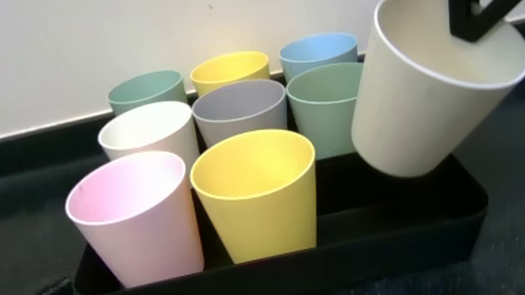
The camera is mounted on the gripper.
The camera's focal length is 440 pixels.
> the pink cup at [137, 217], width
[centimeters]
About 6.7 centimeters, judging by the image.
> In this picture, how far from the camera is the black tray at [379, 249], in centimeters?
That's 26.5 centimeters.
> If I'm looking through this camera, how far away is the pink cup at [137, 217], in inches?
Estimated at 9.7 inches.
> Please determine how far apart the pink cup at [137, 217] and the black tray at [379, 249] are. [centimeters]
About 14.4 centimeters, straight-line.
